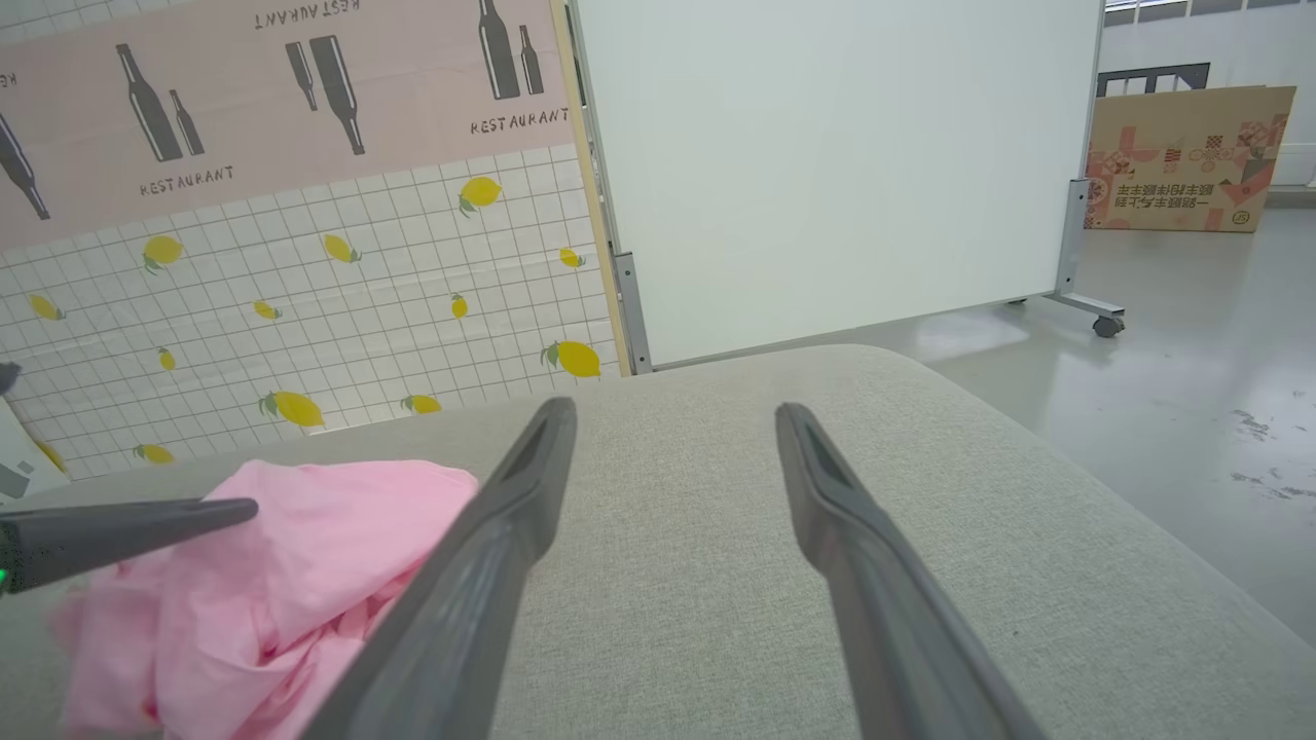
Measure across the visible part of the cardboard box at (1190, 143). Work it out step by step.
Real span ~ 44.9 cm
Opposite edges: (1189, 230), (1192, 90)
Span in the image = sqrt((1192 - 1189)**2 + (230 - 90)**2) = 140 px
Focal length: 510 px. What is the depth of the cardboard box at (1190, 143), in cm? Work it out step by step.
Depth = focal length * real span / span in the image = 510 * 44.9 / 140 = 163.6 cm
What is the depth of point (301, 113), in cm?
83.6
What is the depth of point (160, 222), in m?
0.870
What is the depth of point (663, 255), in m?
1.119
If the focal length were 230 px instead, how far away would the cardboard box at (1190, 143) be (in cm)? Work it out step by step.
Depth = focal length * real span / span in the image = 230 * 44.9 / 140 = 73.8 cm
